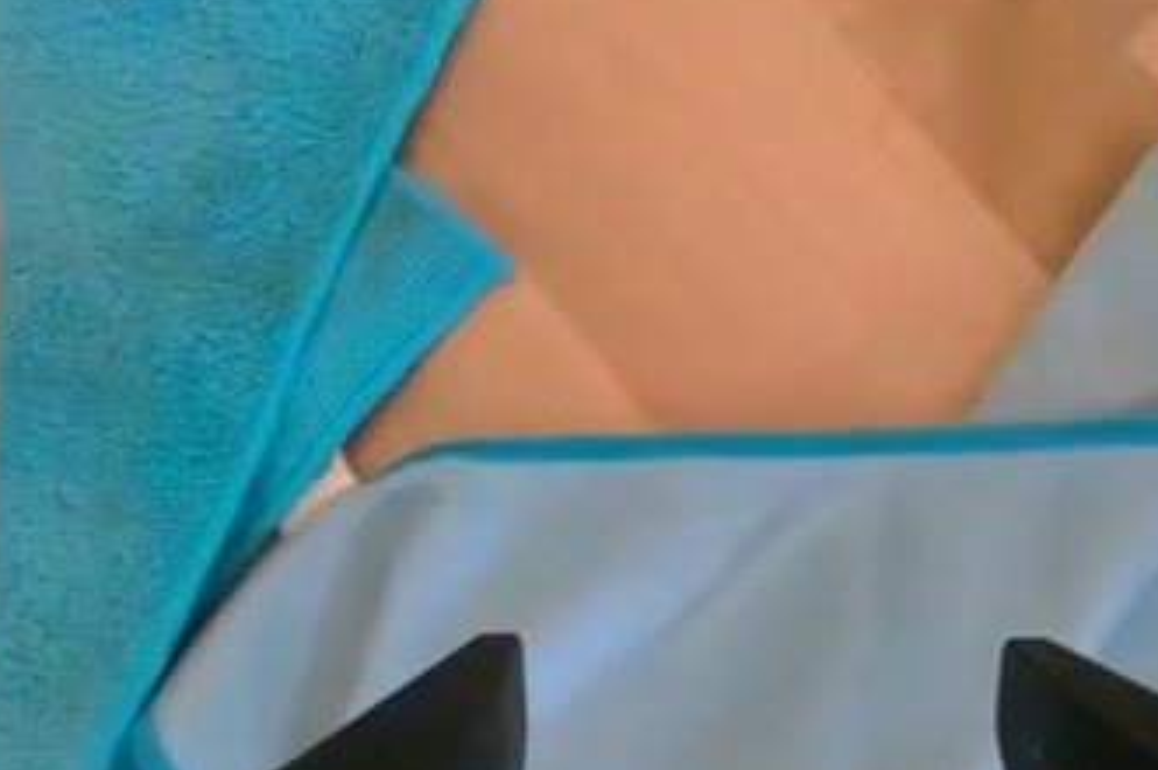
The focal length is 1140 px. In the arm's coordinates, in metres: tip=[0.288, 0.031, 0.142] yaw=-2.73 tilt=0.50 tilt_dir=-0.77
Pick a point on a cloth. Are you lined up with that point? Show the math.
Cloth: at (764, 593)
Spot straight below the gripper: (859, 641)
Offset right in the picture ≈ -0.022 m
Offset up in the picture ≈ 0.011 m
Picture right, in the arm's axes = (cos(yaw), sin(yaw)) = (cos(-2.73), sin(-2.73)) = (-0.916, -0.400)
Picture up, in the arm's axes = (-sin(yaw), cos(yaw)) = (0.400, -0.916)
Move = offset right × picture right + offset up × picture up = -0.022 × (-0.916, -0.400) + 0.011 × (0.400, -0.916) = (0.025, -0.001) m
Target = tip + move = (0.288, 0.031) + (0.025, -0.001) = (0.313, 0.030) m
Length of the move = √(0.025² + (-0.001)²) = 0.025 m
Lined up (within 0.02 m)? 0.025 ≥ 0.02, so no
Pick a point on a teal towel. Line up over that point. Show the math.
Teal towel: at (243, 271)
Spot straight below the gripper: (859, 641)
Offset right in the picture ≈ -0.151 m
Offset up in the picture ≈ 0.091 m
Picture right, in the arm's axes = (cos(yaw), sin(yaw)) = (cos(-2.73), sin(-2.73)) = (-0.916, -0.400)
Picture up, in the arm's axes = (-sin(yaw), cos(yaw)) = (0.400, -0.916)
Move = offset right × picture right + offset up × picture up = -0.151 × (-0.916, -0.400) + 0.091 × (0.400, -0.916) = (0.175, -0.023) m
Target = tip + move = (0.288, 0.031) + (0.175, -0.023) = (0.463, 0.008) m
Length of the move = √(0.175² + (-0.023)²) = 0.177 m
Lined up before the move (within 0.02 m)? 0.177 ≥ 0.02, so no
